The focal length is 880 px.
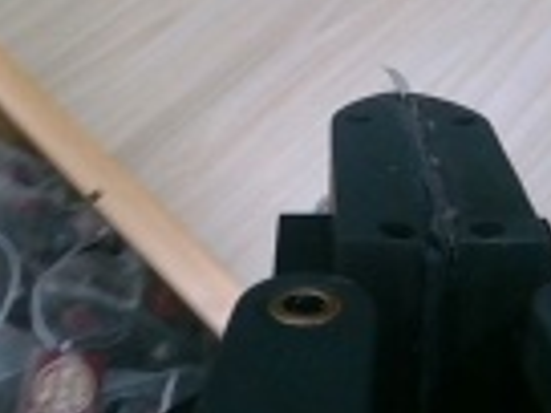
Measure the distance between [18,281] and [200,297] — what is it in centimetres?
6.6

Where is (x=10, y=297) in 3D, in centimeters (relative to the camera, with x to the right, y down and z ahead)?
(-7.6, 2.6, 26.1)

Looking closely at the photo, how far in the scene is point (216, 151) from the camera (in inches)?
13.50

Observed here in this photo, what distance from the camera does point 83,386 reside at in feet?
0.793

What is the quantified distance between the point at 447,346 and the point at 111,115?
0.295 meters

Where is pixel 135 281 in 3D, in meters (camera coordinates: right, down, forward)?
(-0.038, 0.020, 0.245)

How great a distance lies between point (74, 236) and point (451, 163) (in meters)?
0.189

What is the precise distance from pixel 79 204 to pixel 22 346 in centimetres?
4.7

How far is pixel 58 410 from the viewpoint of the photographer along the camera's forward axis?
238 millimetres

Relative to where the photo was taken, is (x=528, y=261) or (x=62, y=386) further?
(x=62, y=386)

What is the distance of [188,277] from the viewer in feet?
0.760

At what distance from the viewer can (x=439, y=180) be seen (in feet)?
0.313

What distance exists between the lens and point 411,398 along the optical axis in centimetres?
8.7

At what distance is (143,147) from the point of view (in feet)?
1.155

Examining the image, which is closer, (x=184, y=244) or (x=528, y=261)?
(x=528, y=261)

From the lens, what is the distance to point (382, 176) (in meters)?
0.096
